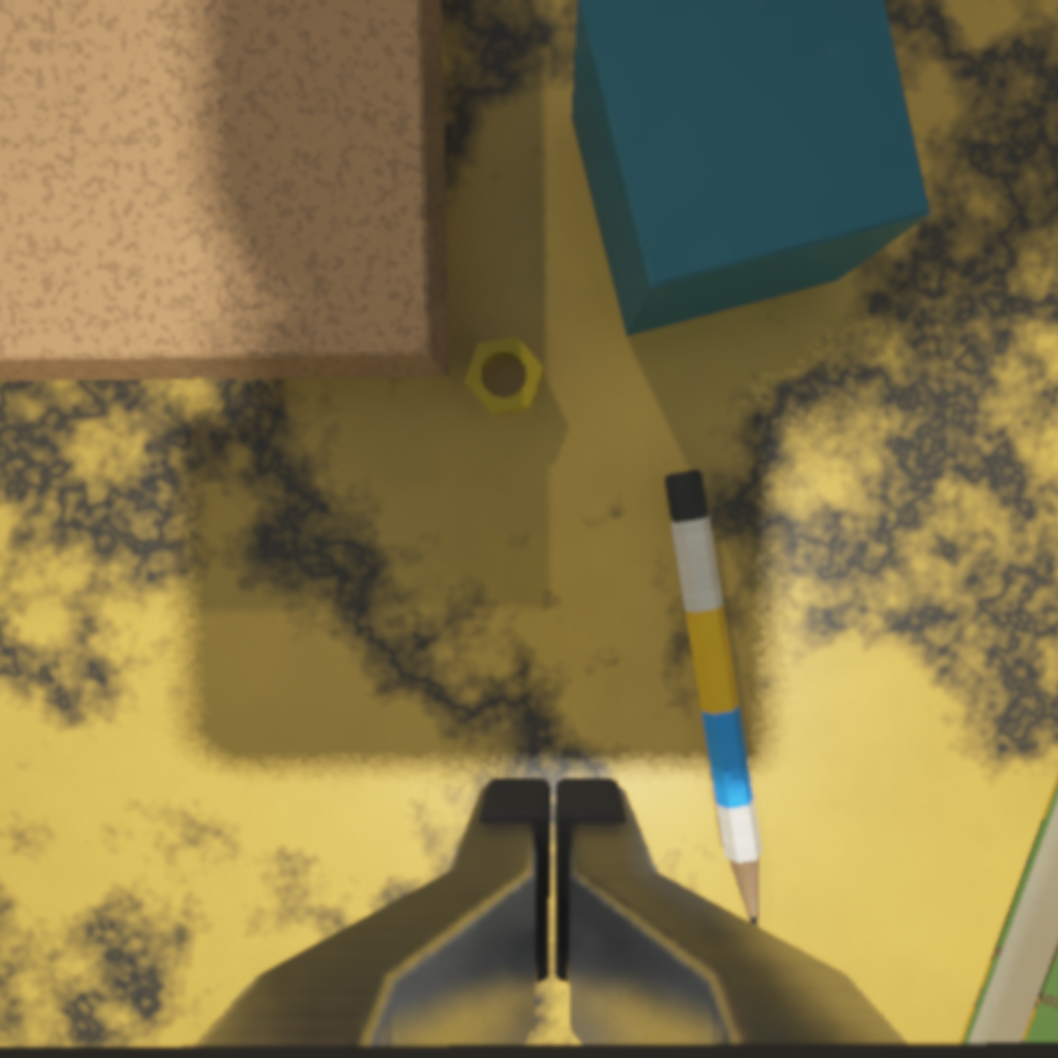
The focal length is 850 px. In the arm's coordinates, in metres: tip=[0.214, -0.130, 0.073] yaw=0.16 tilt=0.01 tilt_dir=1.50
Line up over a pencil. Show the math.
Pencil: pixel (716, 681)
Going straight down, the gripper lands at: (552, 727)
Offset right in the image: about 0.040 m
Offset up in the image: about 0.013 m
Image right, in the arm's axes = (cos(yaw), sin(yaw)) = (cos(0.16), sin(0.16)) = (0.987, 0.159)
Image up, in the arm's axes = (-sin(yaw), cos(yaw)) = (-0.159, 0.987)
Move = offset right * image right + offset up * image up = 0.040 * (0.987, 0.159) + 0.013 * (-0.159, 0.987) = (0.037, 0.019) m
Goal = tip + move = (0.214, -0.130) + (0.037, 0.019) = (0.251, -0.111) m
Length of the move = sqrt(0.037^2 + 0.019^2) = 0.042 m
Lined up before moving (within 0.02 m)? 0.042 >= 0.02, so no
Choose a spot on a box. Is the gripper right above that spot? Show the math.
Box: pixel (135, 188)
Going straight down, the gripper lands at: (552, 727)
Offset right in the image: about -0.081 m
Offset up in the image: about 0.117 m
Image right, in the arm's axes = (cos(yaw), sin(yaw)) = (cos(0.16), sin(0.16)) = (0.987, 0.159)
Image up, in the arm's axes = (-sin(yaw), cos(yaw)) = (-0.159, 0.987)
Move = offset right * image right + offset up * image up = -0.081 * (0.987, 0.159) + 0.117 * (-0.159, 0.987) = (-0.099, 0.103) m
Goal = tip + move = (0.214, -0.130) + (-0.099, 0.103) = (0.115, -0.027) m
Length of the move = sqrt((-0.099)^2 + 0.103^2) = 0.143 m
Lined up (within 0.02 m)? 0.143 >= 0.02, so no
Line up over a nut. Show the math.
Nut: pixel (494, 353)
Going straight down, the gripper lands at: (552, 727)
Offset right in the image: about -0.014 m
Offset up in the image: about 0.090 m
Image right, in the arm's axes = (cos(yaw), sin(yaw)) = (cos(0.16), sin(0.16)) = (0.987, 0.159)
Image up, in the arm's axes = (-sin(yaw), cos(yaw)) = (-0.159, 0.987)
Move = offset right * image right + offset up * image up = -0.014 * (0.987, 0.159) + 0.090 * (-0.159, 0.987) = (-0.028, 0.087) m
Goal = tip + move = (0.214, -0.130) + (-0.028, 0.087) = (0.186, -0.043) m
Length of the move = sqrt((-0.028)^2 + 0.087^2) = 0.091 m
Lined up before moving (within 0.02 m)? 0.091 >= 0.02, so no
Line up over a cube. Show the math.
Cube: pixel (739, 147)
Going straight down, the gripper lands at: (552, 727)
Offset right in the image: about 0.034 m
Offset up in the image: about 0.120 m
Image right, in the arm's axes = (cos(yaw), sin(yaw)) = (cos(0.16), sin(0.16)) = (0.987, 0.159)
Image up, in the arm's axes = (-sin(yaw), cos(yaw)) = (-0.159, 0.987)
Move = offset right * image right + offset up * image up = 0.034 * (0.987, 0.159) + 0.120 * (-0.159, 0.987) = (0.014, 0.124) m
Goal = tip + move = (0.214, -0.130) + (0.014, 0.124) = (0.228, -0.006) m
Length of the move = sqrt(0.014^2 + 0.124^2) = 0.125 m
Lined up before moving (within 0.02 m)? 0.125 >= 0.02, so no
